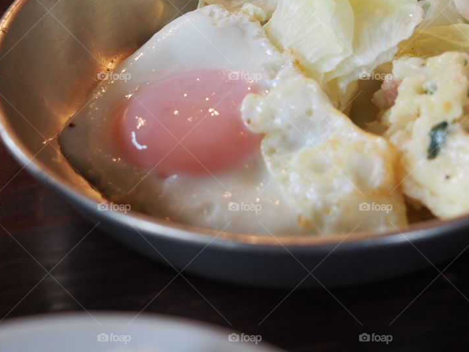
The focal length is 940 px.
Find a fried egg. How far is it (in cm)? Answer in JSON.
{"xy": [186, 127], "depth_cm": 29.4}
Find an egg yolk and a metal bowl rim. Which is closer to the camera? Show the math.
Egg yolk: pixel (188, 123), depth ≈ 29.4 cm
Metal bowl rim: pixel (197, 231), depth ≈ 23.4 cm
Depths: 23.4 < 29.4
Answer: metal bowl rim
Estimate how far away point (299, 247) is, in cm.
23.0
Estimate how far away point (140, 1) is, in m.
0.36
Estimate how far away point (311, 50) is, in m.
0.32
